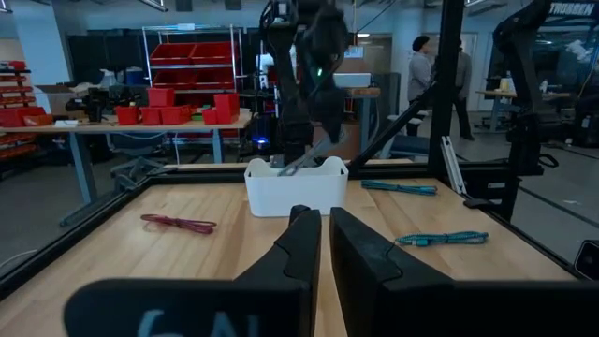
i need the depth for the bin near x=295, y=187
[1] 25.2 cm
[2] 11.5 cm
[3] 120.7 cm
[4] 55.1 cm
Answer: [4] 55.1 cm
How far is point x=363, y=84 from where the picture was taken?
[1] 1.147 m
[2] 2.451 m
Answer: [2] 2.451 m
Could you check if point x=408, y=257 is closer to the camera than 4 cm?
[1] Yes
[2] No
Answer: [2] No
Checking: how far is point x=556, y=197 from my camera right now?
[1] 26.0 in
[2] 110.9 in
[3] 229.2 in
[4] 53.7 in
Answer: [2] 110.9 in
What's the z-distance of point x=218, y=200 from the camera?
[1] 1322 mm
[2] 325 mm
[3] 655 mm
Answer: [3] 655 mm
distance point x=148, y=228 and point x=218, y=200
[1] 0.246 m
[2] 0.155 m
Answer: [2] 0.155 m
